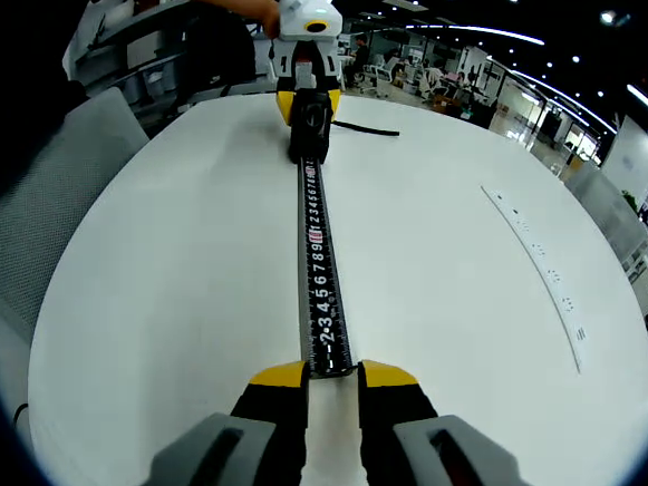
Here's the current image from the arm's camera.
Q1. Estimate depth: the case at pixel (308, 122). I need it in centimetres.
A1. 23.8 cm

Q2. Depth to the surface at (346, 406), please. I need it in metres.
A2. 0.109 m

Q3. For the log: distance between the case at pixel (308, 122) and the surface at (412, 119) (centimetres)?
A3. 36.2 cm

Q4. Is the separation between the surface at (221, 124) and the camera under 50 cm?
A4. yes

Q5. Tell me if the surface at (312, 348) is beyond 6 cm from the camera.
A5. yes

